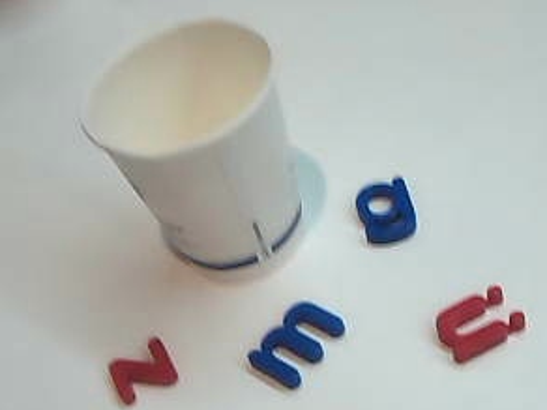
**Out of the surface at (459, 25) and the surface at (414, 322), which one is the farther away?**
the surface at (459, 25)

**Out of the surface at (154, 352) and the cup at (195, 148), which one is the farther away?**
the surface at (154, 352)

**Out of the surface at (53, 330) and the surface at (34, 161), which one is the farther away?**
the surface at (34, 161)

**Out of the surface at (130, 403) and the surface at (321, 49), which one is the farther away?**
the surface at (321, 49)

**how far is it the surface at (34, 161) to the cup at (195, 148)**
18.4 centimetres

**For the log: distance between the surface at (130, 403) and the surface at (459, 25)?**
24.7 centimetres

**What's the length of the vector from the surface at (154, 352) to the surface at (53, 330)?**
5.3 centimetres

